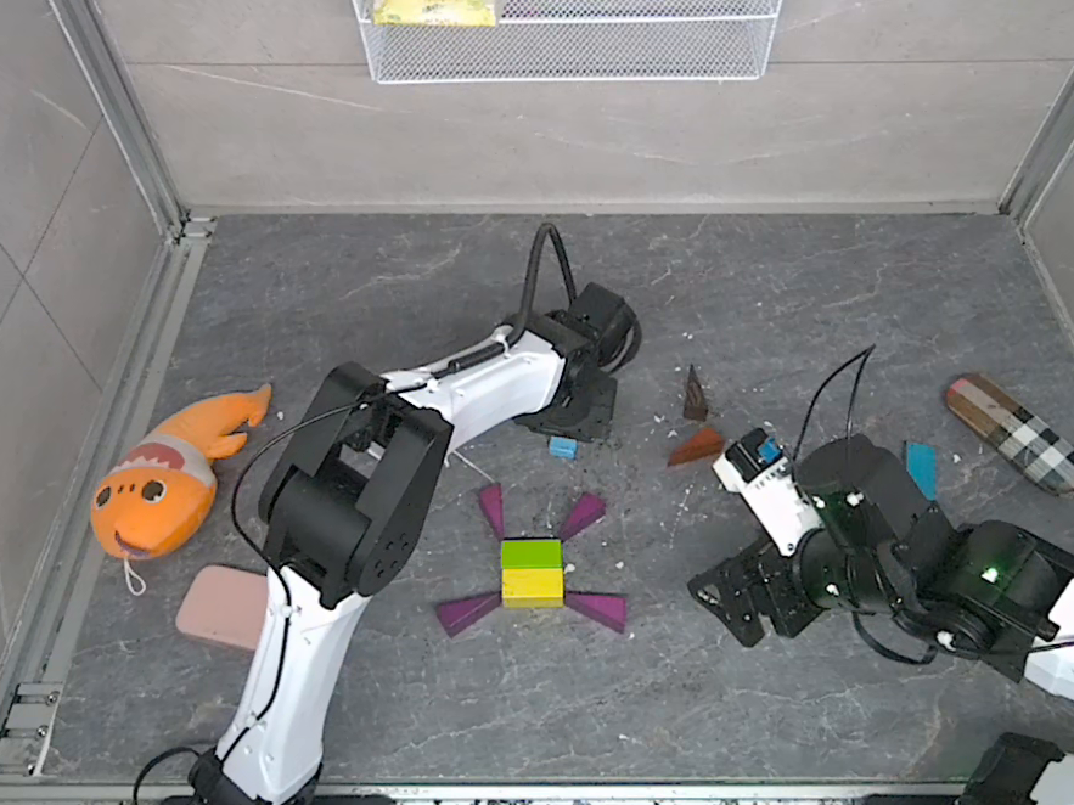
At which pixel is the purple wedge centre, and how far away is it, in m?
(612, 609), 0.865 m
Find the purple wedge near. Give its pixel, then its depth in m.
(457, 614), 0.858 m
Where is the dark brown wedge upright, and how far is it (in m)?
(696, 406), 1.004 m
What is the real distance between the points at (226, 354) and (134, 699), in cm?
39.7
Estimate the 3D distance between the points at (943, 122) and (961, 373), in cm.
33.7
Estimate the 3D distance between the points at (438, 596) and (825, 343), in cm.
55.0
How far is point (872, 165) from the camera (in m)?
1.212
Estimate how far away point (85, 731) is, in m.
0.817
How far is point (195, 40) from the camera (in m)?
1.060
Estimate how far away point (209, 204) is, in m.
1.256
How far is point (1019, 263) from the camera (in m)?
1.199
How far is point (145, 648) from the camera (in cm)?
85.8
